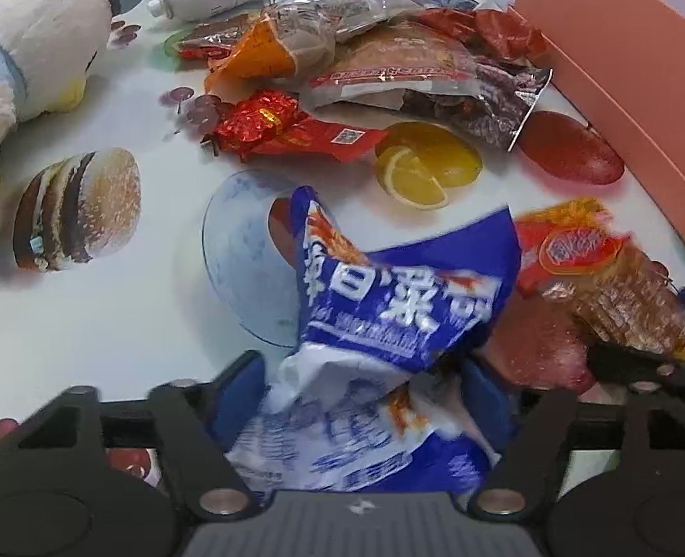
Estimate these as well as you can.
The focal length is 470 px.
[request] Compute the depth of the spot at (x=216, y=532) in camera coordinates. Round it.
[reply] About 5 centimeters
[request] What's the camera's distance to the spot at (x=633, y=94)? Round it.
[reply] About 27 centimeters
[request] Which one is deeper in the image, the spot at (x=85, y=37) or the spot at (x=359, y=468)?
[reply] The spot at (x=85, y=37)
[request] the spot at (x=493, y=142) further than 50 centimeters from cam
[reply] No
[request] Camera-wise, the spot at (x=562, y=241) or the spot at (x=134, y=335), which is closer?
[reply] The spot at (x=134, y=335)
